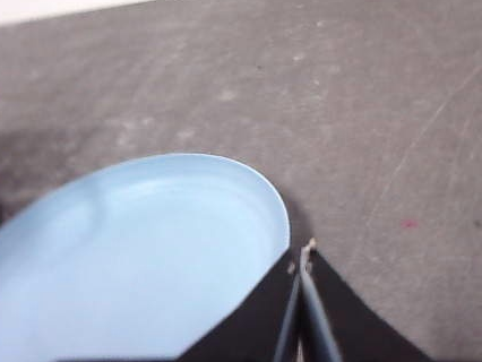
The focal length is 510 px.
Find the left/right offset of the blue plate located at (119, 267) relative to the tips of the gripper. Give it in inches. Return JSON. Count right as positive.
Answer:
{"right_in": -4.4}
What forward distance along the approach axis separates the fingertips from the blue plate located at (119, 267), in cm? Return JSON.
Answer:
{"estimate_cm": 15.5}
